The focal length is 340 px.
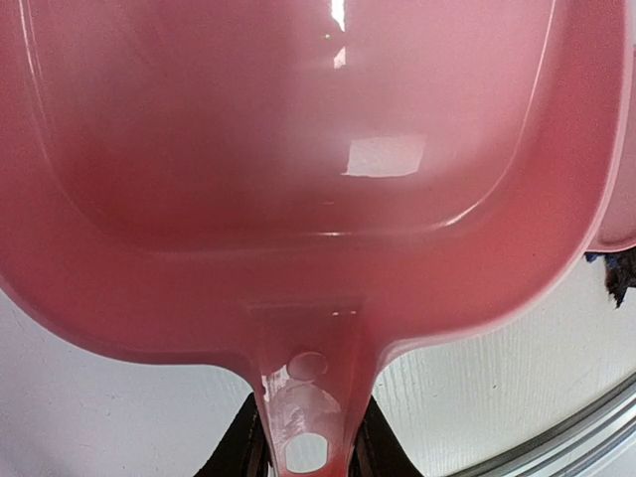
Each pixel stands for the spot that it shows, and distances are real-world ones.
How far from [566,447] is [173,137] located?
1.104ft

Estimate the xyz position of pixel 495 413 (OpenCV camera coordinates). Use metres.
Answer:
(0.129, 0.125, 0.185)

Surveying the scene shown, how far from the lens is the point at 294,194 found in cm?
7.9

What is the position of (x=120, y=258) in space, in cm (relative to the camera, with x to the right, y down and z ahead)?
(-4.6, 0.6, 7.4)

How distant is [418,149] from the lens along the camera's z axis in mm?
76

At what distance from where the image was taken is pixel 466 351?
17.8 centimetres

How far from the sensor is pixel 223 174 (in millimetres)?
76

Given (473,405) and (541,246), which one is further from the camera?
(473,405)

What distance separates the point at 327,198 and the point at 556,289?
0.627 feet

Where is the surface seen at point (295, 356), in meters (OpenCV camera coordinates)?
(-0.003, 0.026, 0.067)

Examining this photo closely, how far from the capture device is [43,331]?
0.544 ft

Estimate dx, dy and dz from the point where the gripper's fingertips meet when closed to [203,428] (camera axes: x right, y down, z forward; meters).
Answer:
(-0.064, 0.067, 0.083)

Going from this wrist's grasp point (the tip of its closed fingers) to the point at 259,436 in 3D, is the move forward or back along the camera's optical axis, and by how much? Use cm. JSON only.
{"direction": "back", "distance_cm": 3.0}

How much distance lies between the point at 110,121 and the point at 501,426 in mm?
275

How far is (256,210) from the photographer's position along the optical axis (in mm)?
80

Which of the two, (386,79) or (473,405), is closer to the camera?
(386,79)

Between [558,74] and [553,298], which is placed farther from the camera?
[553,298]

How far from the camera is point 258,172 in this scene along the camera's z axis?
3.02 inches

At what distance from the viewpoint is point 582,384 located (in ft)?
0.621

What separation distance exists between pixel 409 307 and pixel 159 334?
54 mm

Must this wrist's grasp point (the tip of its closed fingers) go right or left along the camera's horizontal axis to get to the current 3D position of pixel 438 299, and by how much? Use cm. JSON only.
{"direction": "right", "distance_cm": 2.9}

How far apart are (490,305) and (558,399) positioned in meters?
0.227

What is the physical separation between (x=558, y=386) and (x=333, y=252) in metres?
0.238

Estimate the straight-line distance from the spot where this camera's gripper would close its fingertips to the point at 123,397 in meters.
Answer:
0.148

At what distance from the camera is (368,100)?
7.2 cm
